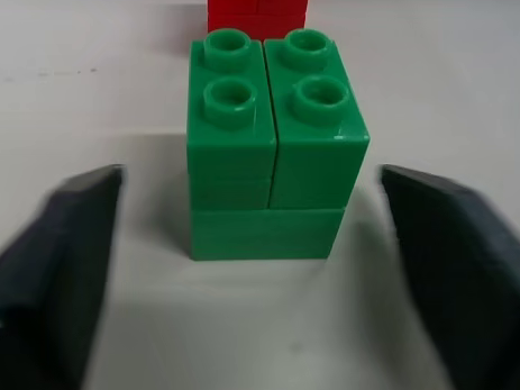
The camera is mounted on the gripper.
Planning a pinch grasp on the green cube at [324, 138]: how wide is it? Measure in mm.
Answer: 15
